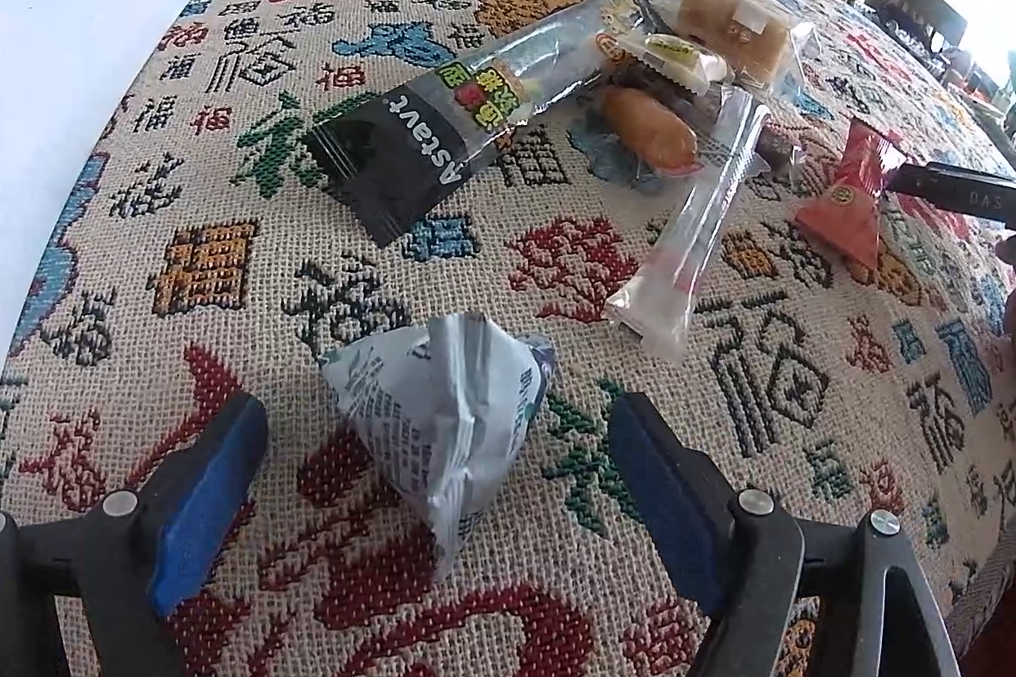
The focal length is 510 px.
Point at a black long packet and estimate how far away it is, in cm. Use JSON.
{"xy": [461, 123], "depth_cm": 17.3}
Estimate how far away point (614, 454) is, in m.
0.106
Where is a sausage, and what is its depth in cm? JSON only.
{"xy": [645, 127], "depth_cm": 17.5}
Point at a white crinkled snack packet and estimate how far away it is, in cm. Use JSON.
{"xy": [449, 414], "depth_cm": 9.2}
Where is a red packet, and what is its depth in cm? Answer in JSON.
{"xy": [850, 201], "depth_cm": 16.5}
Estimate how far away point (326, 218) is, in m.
0.166
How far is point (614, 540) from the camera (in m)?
0.107
